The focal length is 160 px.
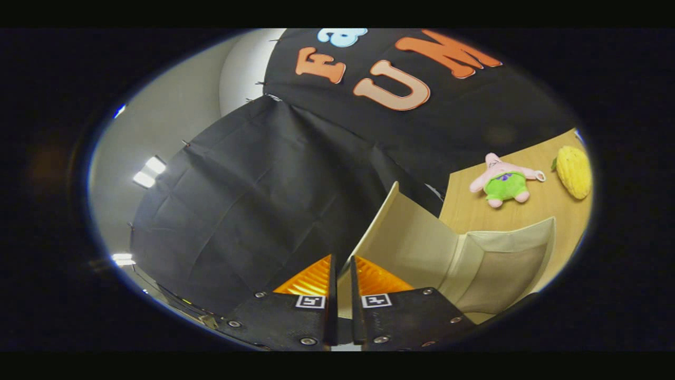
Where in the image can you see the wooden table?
[527, 211]

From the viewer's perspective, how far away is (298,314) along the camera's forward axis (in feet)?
0.171

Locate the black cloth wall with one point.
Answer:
(253, 211)

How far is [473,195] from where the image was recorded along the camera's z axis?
1.159 ft

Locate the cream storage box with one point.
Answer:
[474,264]
